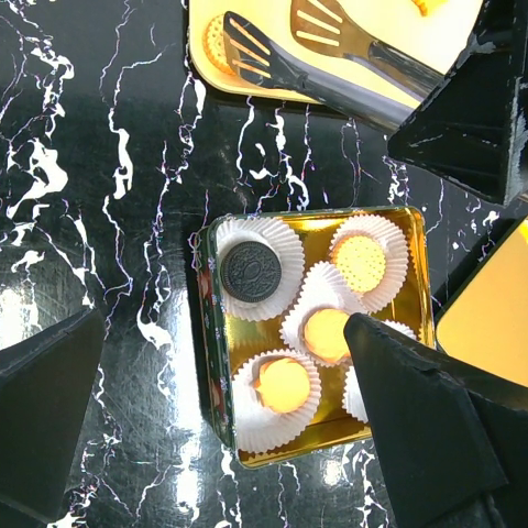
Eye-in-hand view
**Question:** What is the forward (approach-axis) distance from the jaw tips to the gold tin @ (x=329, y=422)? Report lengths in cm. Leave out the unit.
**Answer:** 4.1

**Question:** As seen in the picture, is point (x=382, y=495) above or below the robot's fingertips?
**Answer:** below

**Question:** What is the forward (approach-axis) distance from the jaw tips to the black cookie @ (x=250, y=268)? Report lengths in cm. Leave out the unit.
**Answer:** 12.5

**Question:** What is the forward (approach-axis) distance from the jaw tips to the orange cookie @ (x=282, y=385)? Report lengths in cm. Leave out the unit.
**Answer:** 5.9

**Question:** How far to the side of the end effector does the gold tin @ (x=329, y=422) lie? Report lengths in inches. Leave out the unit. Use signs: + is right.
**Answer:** 3.0

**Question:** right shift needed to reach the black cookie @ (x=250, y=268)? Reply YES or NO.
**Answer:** YES

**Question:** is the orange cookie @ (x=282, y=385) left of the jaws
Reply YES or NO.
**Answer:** NO

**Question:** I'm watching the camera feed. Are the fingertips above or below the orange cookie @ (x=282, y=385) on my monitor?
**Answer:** above

